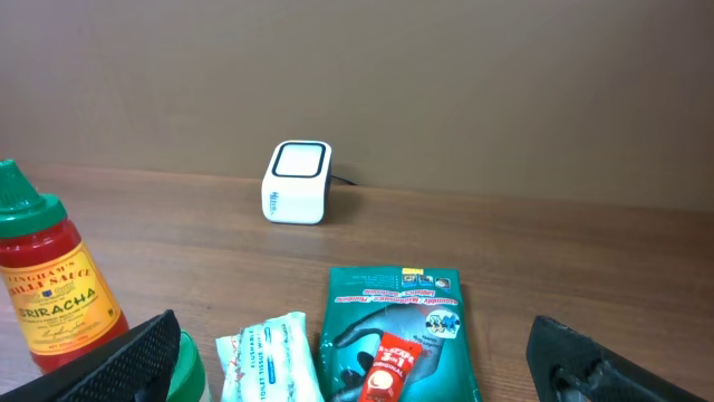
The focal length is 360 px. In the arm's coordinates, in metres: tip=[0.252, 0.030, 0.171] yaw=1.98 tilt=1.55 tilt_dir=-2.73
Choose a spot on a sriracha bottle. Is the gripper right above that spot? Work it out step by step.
Sriracha bottle: at (50, 284)
Spot straight below the gripper: below the image
Error right in the image: about -0.200 m
Error up in the image: about 0.117 m
Image right, in the arm's axes = (cos(yaw), sin(yaw)) = (cos(1.98), sin(1.98)) = (-0.398, 0.917)
Image up, in the arm's axes = (-sin(yaw), cos(yaw)) = (-0.917, -0.398)
Move = error right * image right + error up * image up = -0.200 * (-0.398, 0.917) + 0.117 * (-0.917, -0.398) = (-0.028, -0.230) m
New position = tip + move = (0.252, 0.030) + (-0.028, -0.230) = (0.224, -0.200) m
Distance to move = sqrt((-0.028)^2 + (-0.230)^2) = 0.232 m
Lined up (within 0.02 m)? 0.232 >= 0.02, so no
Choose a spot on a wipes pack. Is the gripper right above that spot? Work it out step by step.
Wipes pack: at (269, 357)
Spot straight below the gripper: below the image
Error right in the image: about -0.062 m
Error up in the image: about 0.121 m
Image right, in the arm's axes = (cos(yaw), sin(yaw)) = (cos(1.98), sin(1.98)) = (-0.398, 0.917)
Image up, in the arm's axes = (-sin(yaw), cos(yaw)) = (-0.917, -0.398)
Move = error right * image right + error up * image up = -0.062 * (-0.398, 0.917) + 0.121 * (-0.917, -0.398) = (-0.086, -0.105) m
New position = tip + move = (0.252, 0.030) + (-0.086, -0.105) = (0.166, -0.075) m
Distance to move = sqrt((-0.086)^2 + (-0.105)^2) = 0.136 m
Lined up (within 0.02 m)? 0.136 >= 0.02, so no
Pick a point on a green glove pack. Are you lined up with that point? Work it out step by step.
Green glove pack: at (396, 324)
Spot straight below the gripper: below the image
Error right in the image: about 0.038 m
Error up in the image: about 0.169 m
Image right, in the arm's axes = (cos(yaw), sin(yaw)) = (cos(1.98), sin(1.98)) = (-0.398, 0.917)
Image up, in the arm's axes = (-sin(yaw), cos(yaw)) = (-0.917, -0.398)
Move = error right * image right + error up * image up = 0.038 * (-0.398, 0.917) + 0.169 * (-0.917, -0.398) = (-0.170, -0.032) m
New position = tip + move = (0.252, 0.030) + (-0.170, -0.032) = (0.082, -0.002) m
Distance to move = sqrt((-0.170)^2 + (-0.032)^2) = 0.173 m
Lined up (within 0.02 m)? 0.173 >= 0.02, so no
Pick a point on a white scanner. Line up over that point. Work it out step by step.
White scanner: at (297, 182)
Spot straight below the gripper: below the image
Error right in the image: about -0.080 m
Error up in the image: about 0.394 m
Image right, in the arm's axes = (cos(yaw), sin(yaw)) = (cos(1.98), sin(1.98)) = (-0.398, 0.917)
Image up, in the arm's axes = (-sin(yaw), cos(yaw)) = (-0.917, -0.398)
Move = error right * image right + error up * image up = -0.080 * (-0.398, 0.917) + 0.394 * (-0.917, -0.398) = (-0.329, -0.230) m
New position = tip + move = (0.252, 0.030) + (-0.329, -0.230) = (-0.077, -0.200) m
Distance to move = sqrt((-0.329)^2 + (-0.230)^2) = 0.401 m
Lined up to begin with (within 0.02 m)? 0.401 >= 0.02, so no
